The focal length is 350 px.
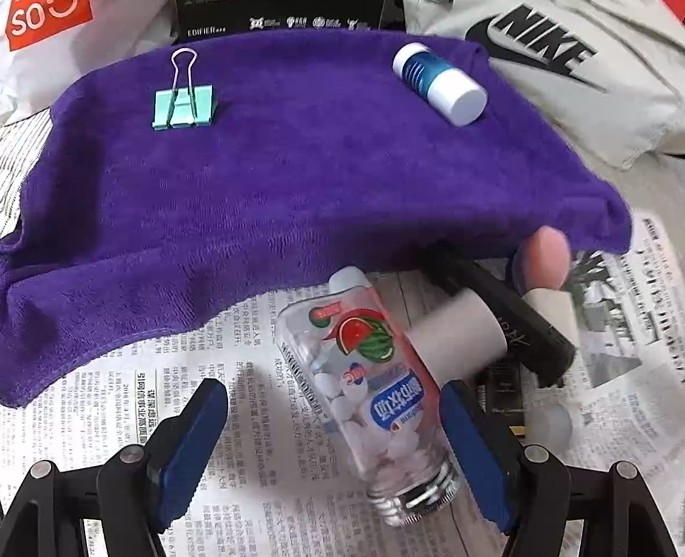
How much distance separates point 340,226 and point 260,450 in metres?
0.090

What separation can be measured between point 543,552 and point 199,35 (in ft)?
1.371

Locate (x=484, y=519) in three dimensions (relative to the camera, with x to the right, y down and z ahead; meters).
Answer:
(0.059, 0.098, 0.107)

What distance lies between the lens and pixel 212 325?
0.456 ft

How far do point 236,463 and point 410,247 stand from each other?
0.112 m

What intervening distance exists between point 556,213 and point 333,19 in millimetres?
293

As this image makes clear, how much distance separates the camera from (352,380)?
96 mm

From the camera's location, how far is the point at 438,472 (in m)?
0.092

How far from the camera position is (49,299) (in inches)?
3.94

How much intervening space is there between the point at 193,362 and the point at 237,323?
25 millimetres

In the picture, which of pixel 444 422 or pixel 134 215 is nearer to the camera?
pixel 444 422

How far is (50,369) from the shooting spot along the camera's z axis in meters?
0.110

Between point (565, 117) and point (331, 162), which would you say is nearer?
point (331, 162)

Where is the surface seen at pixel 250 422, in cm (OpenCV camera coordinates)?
(-3.6, 5.5, 12.2)

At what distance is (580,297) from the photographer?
171 mm

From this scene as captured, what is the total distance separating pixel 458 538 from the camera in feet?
0.335

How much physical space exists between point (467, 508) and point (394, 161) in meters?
0.184

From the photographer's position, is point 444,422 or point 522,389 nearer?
point 444,422

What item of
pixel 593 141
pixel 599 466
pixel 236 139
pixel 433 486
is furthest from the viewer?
pixel 593 141

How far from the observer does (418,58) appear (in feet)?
0.717

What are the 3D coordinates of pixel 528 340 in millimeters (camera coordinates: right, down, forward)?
(73, 23, 119)

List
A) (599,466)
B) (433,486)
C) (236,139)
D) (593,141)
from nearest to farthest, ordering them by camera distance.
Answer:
(433,486) → (599,466) → (236,139) → (593,141)

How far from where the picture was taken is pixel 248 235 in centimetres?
11.8
